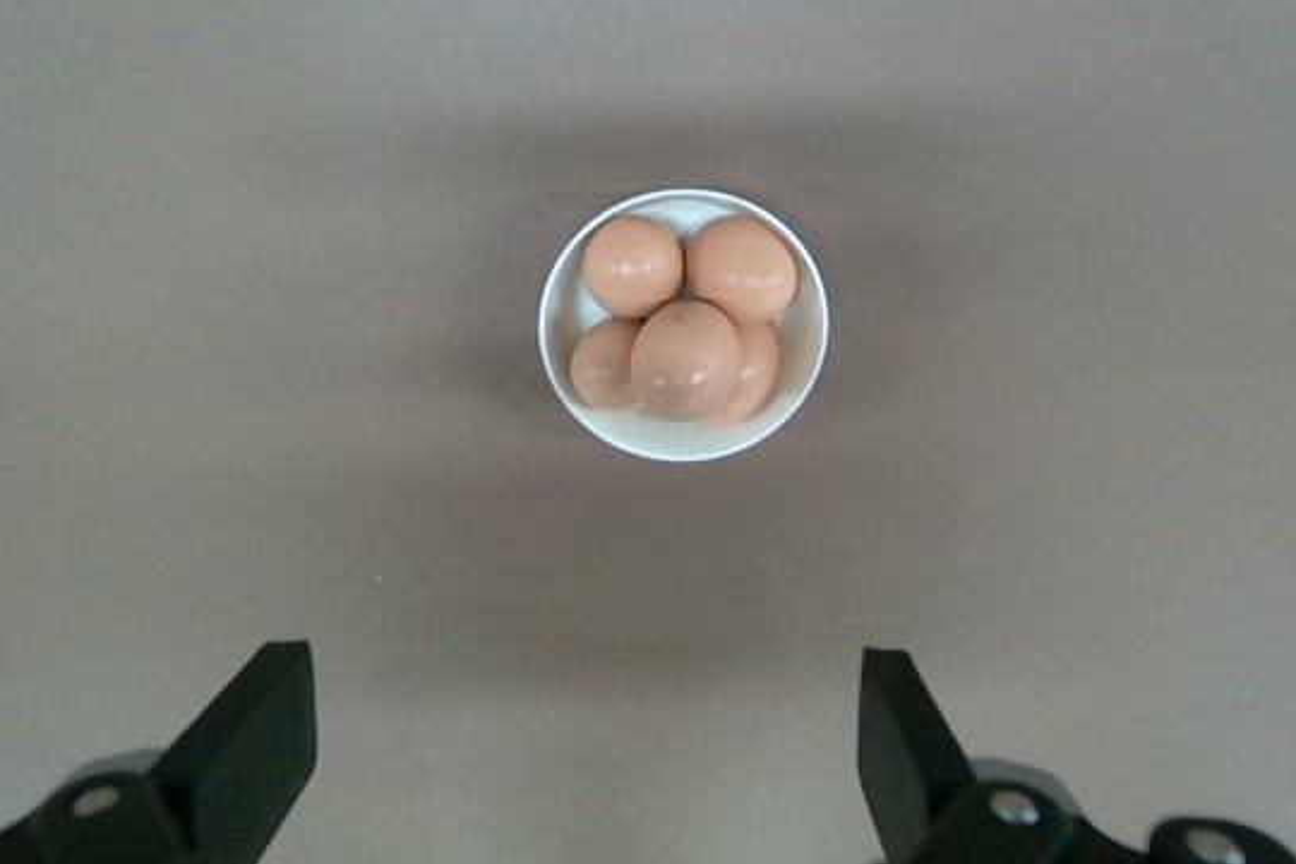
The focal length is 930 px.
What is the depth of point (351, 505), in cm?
46.3
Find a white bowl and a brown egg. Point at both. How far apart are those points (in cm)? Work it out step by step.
White bowl: at (567, 313), depth ≈ 40.2 cm
Brown egg: at (685, 363), depth ≈ 37.0 cm
Offset in the image plane ≈ 5.4 cm
Depth offset = 40.2 - 37.0 = 3.2 cm
Total distance = sqrt(offset in the image plane^2 + depth offset^2) = sqrt(5.4^2 + 3.2^2) = 6.3 cm
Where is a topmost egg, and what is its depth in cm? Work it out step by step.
Position in the image: (632, 265)
Opposite edges: (632, 217), (632, 318)
Apparent size = 318 - 217 = 101 px
Actual size ≈ 4.1 cm
Distance = focal length * actual size / apparent size = 930 * 4.1 / 101 = 37.8 cm
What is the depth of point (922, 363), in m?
0.442
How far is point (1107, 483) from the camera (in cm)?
46.5
